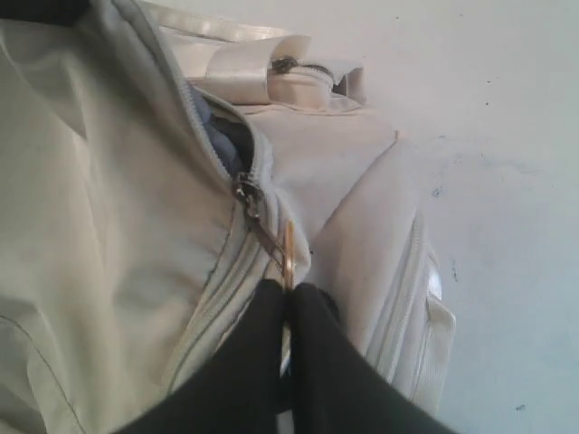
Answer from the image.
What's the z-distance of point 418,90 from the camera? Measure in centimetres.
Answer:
It's 40.8 centimetres away.
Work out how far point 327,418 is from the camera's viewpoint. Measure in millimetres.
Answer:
63 millimetres.
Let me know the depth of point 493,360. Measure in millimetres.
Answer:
338 millimetres, roughly.
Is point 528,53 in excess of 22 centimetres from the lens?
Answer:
yes
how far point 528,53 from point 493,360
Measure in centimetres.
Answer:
I get 27.4 centimetres.
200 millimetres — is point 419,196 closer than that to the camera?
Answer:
no
